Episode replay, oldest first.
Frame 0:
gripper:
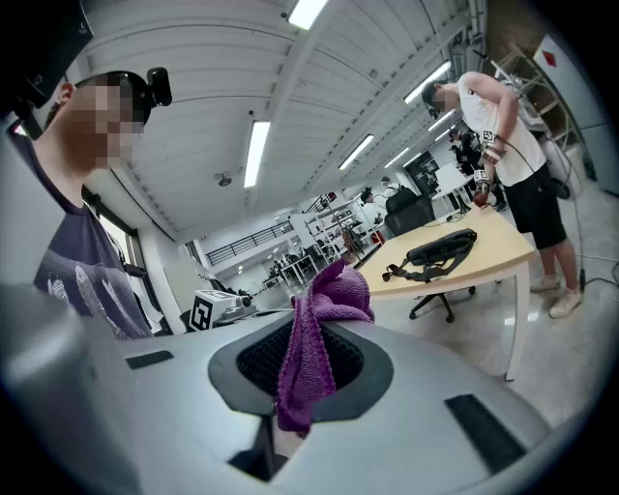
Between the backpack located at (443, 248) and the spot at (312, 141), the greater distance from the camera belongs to the spot at (312, 141).
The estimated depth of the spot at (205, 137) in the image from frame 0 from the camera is 149 cm.
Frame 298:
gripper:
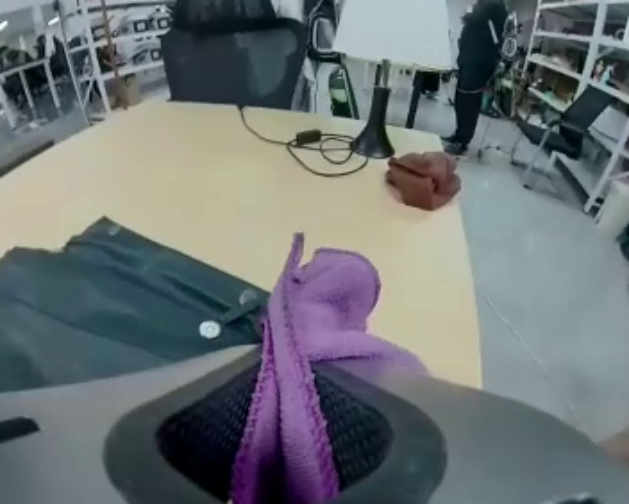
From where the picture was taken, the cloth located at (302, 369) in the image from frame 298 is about 9 cm away.
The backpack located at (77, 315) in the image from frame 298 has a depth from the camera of 18 cm.
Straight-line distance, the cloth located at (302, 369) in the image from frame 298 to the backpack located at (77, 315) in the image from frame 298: 22 cm.
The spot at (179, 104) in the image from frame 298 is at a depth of 75 cm.
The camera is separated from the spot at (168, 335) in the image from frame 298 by 20 cm.
